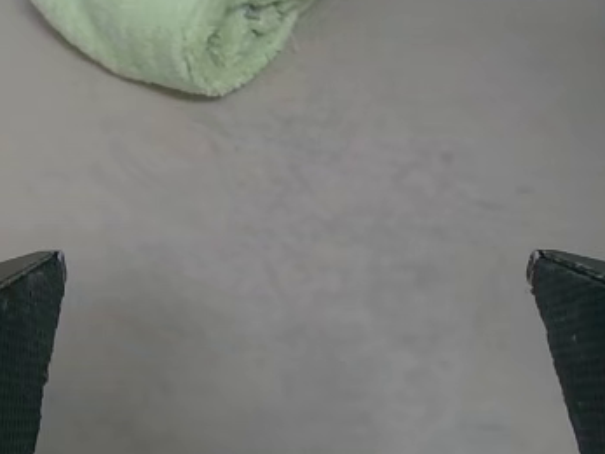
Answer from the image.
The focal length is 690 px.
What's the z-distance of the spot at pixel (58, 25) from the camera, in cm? Maybe 28.3 cm.
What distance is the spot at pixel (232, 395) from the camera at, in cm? 20.2 cm.
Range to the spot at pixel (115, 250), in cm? Maybe 23.0 cm.
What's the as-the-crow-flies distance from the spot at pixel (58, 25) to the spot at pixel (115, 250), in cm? roughly 11.5 cm
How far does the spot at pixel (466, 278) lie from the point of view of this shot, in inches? 9.3 in, roughly.
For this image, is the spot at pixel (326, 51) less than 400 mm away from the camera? Yes.
